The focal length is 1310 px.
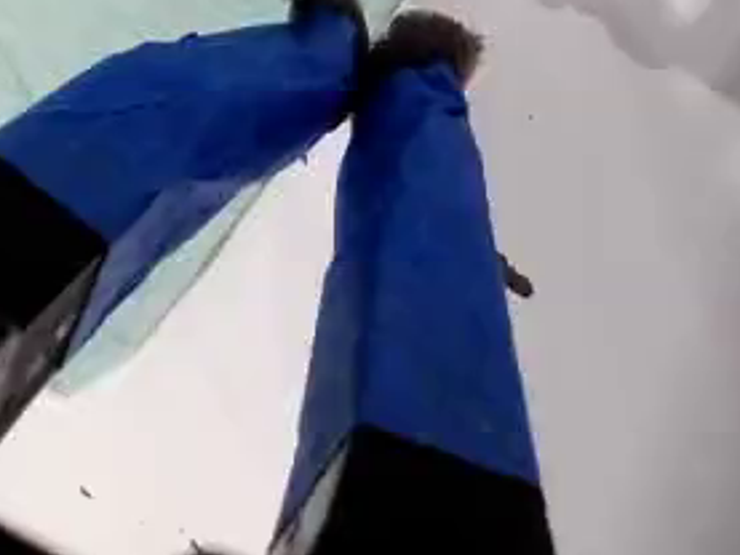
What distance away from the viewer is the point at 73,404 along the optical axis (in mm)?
296

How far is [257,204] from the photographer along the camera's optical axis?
24.2 centimetres

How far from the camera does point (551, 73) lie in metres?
0.191

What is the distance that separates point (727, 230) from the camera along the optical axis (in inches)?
6.94

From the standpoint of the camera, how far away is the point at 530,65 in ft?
0.636

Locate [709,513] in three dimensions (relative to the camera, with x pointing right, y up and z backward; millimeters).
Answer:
(47, -33, -186)

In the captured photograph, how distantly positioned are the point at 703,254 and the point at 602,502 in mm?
43

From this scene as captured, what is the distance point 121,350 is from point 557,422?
0.111 metres

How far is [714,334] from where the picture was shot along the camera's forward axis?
0.593 feet

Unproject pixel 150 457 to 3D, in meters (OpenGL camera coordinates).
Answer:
(-0.046, -0.038, -0.277)

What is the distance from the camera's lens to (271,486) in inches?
9.89

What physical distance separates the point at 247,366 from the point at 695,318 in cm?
9.8

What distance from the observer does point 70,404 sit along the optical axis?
0.296 meters

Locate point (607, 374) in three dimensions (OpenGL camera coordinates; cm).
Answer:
(3.5, -1.4, -19.4)

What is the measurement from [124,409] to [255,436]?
0.139 ft

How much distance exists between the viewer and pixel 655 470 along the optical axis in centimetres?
19.1
